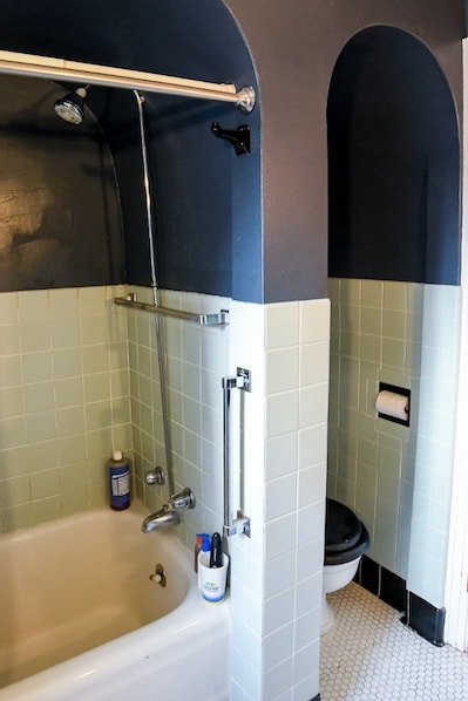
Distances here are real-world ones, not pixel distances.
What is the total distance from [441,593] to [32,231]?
78.3 inches

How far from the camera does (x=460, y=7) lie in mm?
1396

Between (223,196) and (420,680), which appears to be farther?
(420,680)

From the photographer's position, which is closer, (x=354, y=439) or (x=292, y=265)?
(x=292, y=265)

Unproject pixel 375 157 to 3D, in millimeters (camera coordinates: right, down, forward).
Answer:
(537, -745, 1750)

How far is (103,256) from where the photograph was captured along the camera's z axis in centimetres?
184

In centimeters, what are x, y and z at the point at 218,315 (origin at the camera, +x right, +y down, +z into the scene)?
(-5, -11, 133)

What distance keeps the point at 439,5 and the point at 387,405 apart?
1342 mm

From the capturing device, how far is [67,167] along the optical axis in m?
1.69

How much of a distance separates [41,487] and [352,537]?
3.89ft

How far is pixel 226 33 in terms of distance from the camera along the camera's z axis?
3.33 feet

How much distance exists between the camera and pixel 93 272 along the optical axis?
182cm

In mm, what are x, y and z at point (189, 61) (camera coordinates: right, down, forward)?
(-123, -787, 1185)

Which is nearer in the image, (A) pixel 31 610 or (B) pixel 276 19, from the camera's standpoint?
(B) pixel 276 19

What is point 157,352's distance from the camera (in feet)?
5.51

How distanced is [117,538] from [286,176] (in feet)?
5.12

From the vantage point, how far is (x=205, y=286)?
1.46 meters

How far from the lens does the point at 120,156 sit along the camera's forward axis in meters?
1.73

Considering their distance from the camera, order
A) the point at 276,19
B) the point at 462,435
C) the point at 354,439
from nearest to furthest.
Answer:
the point at 276,19
the point at 462,435
the point at 354,439

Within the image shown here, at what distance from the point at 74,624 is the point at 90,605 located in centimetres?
8

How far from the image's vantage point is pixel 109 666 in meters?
1.21

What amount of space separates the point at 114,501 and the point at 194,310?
937 mm

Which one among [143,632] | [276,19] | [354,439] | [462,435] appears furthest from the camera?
[354,439]
